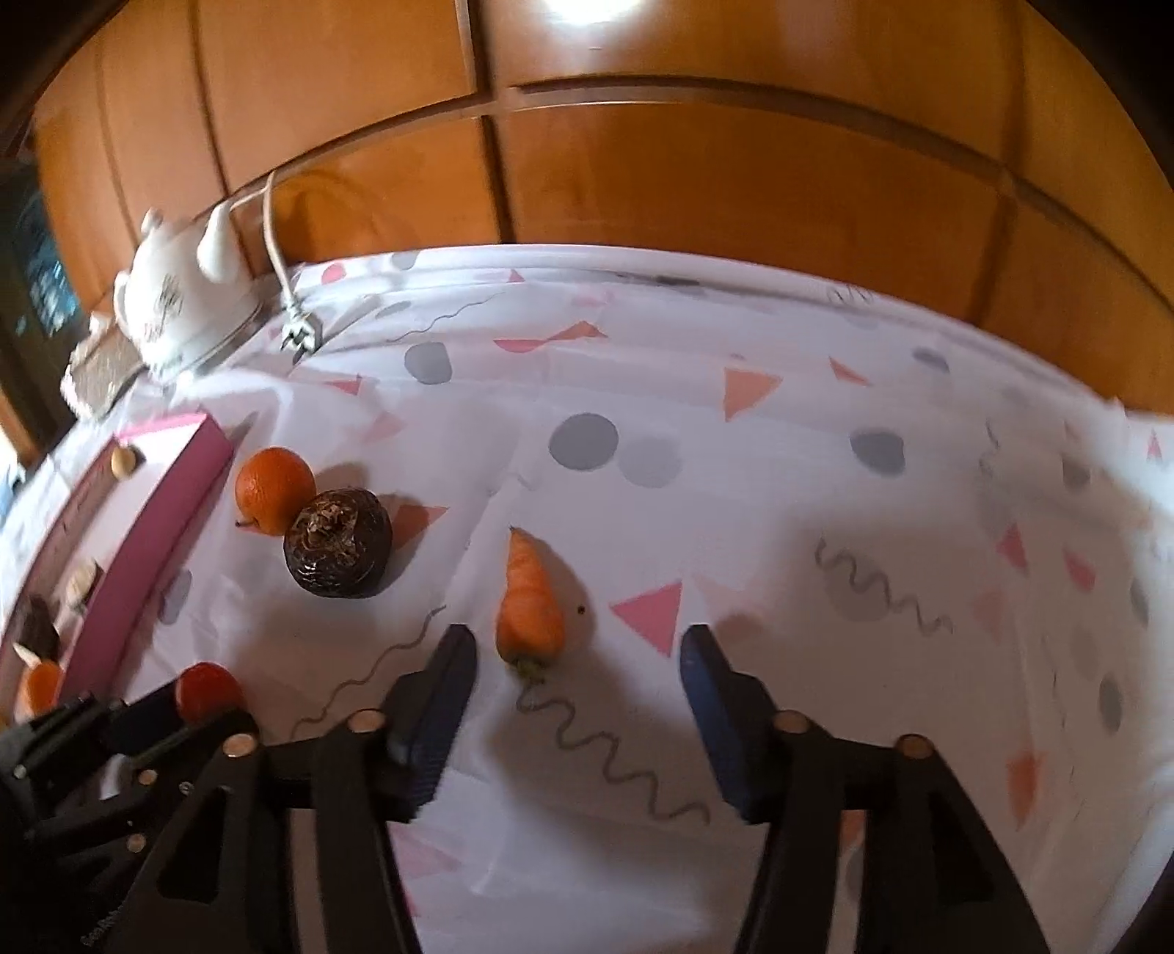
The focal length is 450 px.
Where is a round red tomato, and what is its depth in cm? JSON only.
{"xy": [205, 687], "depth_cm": 10.8}
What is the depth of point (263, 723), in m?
0.119
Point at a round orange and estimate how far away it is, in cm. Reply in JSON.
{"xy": [275, 481], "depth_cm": 15.4}
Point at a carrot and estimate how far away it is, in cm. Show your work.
Pixel: (532, 634)
Opposite edges: (501, 600), (559, 609)
Apparent size = √((559 - 501)² + (609 - 600)²) = 59 px
Actual size ≈ 1.7 cm
Depth = focal length × actual size / apparent size = 450 × 1.7 / 59 = 13.0 cm
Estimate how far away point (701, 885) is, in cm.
8.8
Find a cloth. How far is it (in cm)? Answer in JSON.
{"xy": [907, 525], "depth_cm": 15.3}
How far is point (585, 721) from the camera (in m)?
0.123
